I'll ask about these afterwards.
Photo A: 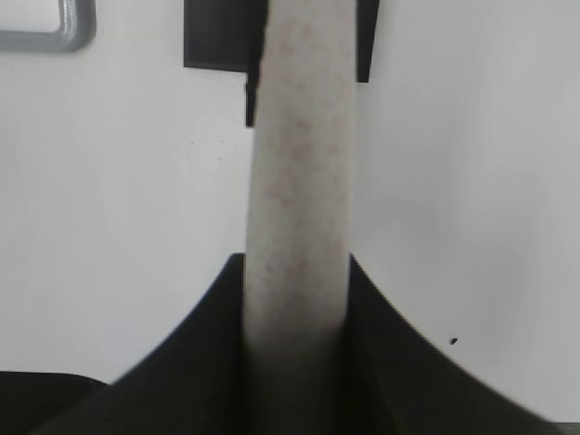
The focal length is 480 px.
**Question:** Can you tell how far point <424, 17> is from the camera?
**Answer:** 8 in.

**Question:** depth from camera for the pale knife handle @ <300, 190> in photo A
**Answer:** 4 in.

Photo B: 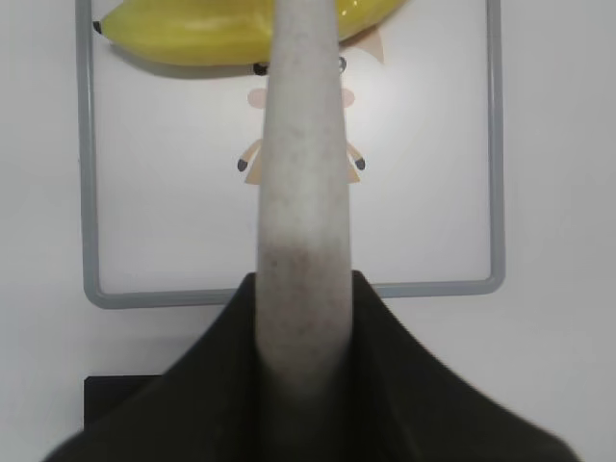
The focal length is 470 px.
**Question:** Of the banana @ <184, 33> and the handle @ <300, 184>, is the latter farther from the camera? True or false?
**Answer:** False.

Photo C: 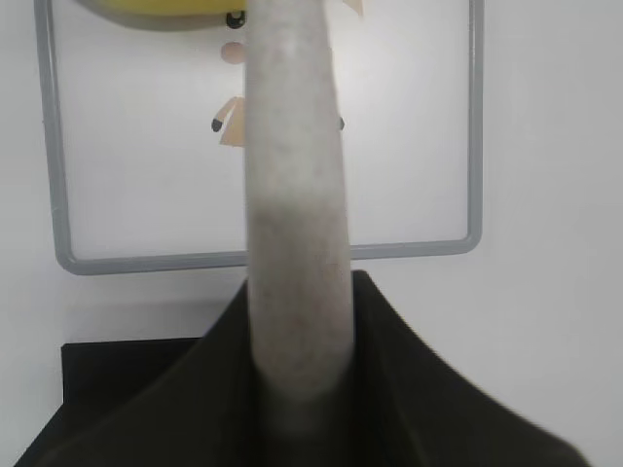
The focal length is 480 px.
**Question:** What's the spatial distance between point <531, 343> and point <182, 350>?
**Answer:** 8 in.

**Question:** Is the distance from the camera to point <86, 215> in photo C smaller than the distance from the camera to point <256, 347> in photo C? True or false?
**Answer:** False.

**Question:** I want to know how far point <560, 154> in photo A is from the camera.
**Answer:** 9 in.

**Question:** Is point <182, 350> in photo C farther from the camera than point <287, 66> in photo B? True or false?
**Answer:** True.

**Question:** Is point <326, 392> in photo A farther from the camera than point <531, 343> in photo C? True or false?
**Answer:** False.

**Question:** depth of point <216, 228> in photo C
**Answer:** 10 in.

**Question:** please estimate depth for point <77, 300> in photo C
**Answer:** 10 in.

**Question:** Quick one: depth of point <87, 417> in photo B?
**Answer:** 10 in.

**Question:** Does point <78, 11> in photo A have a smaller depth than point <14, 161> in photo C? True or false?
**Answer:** True.

